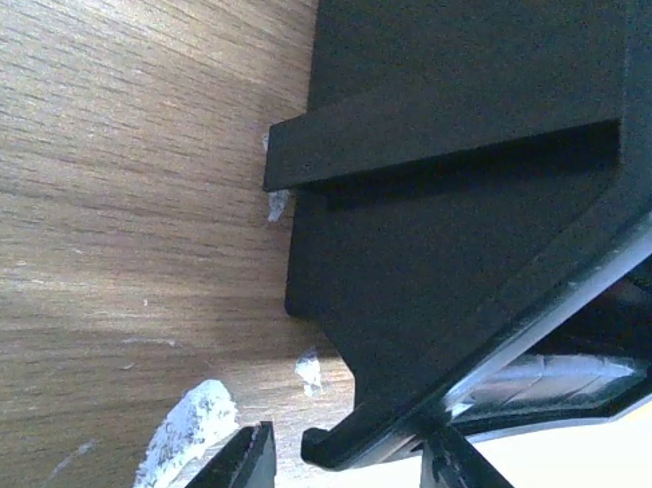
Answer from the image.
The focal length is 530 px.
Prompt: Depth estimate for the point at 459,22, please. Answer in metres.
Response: It's 0.089 m away.

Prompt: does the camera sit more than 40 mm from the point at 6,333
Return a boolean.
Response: true

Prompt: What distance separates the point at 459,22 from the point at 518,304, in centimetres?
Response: Roughly 5.0 cm in a straight line.

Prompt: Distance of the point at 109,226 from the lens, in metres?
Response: I'd estimate 0.093 m.

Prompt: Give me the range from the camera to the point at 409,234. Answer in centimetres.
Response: About 9.1 cm.

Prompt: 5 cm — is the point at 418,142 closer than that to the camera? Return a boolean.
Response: false

